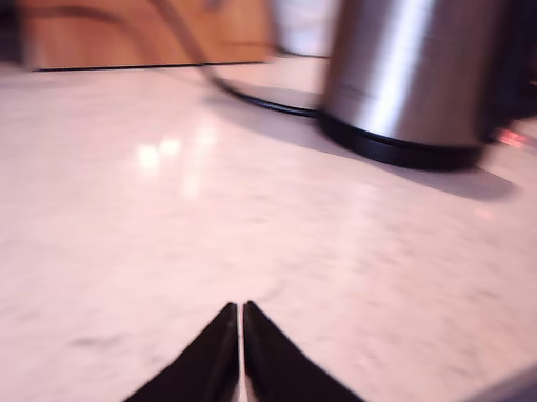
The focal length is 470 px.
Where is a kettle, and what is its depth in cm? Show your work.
Location: (417, 49)
Endpoints: (336, 30), (523, 71)
Size in pixels = √((523 − 336)² + (71 − 30)²) = 191 px
True size ≈ 13.0 cm
Distance = focal length × true size / size in pixels = 470 × 13.0 / 191 = 32.0 cm
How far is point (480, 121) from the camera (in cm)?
34.7
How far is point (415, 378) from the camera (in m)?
0.188
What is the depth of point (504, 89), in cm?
32.9
